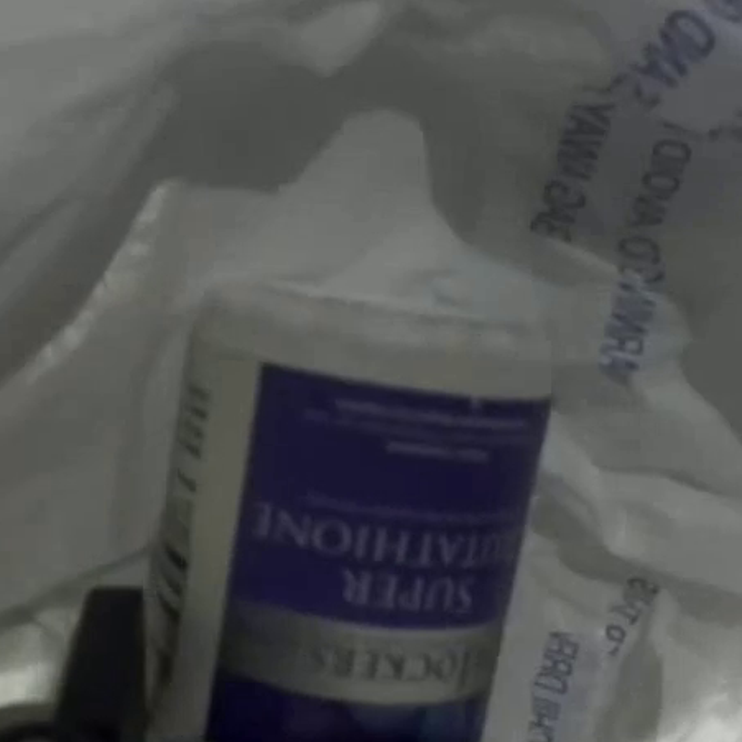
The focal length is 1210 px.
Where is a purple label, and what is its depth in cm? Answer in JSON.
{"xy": [359, 556], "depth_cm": 14.0}
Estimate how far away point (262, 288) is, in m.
0.15
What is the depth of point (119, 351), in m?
0.16
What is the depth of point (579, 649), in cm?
19.5
